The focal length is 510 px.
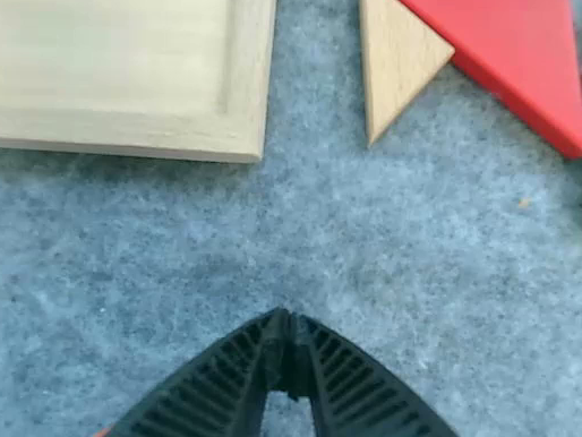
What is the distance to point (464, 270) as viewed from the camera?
132 mm

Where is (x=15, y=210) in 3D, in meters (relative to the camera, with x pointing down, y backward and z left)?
(-0.002, -0.145, 0.075)

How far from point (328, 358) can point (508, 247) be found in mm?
61

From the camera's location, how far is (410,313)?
13.1cm

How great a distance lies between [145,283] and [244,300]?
2.7 centimetres

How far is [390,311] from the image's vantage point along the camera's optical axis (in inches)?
5.20

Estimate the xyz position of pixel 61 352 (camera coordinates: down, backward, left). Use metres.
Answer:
(0.035, -0.137, 0.060)

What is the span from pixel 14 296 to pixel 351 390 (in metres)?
0.097

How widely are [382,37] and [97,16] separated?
81 millimetres

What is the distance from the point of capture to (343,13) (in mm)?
147

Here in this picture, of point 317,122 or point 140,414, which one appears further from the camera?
point 317,122

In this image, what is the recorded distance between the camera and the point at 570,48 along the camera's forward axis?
133 mm

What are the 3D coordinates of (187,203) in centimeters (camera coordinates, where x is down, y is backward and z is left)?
(-0.4, -14.2, 2.8)

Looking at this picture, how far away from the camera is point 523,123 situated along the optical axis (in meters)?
0.139

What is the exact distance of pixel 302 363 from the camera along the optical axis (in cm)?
11.0

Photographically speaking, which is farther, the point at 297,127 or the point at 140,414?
the point at 297,127

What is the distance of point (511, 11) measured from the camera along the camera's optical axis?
0.135 meters

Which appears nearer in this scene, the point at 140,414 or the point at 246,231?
the point at 140,414

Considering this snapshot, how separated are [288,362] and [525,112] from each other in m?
0.090

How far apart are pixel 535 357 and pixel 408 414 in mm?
58

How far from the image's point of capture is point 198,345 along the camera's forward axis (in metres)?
0.135
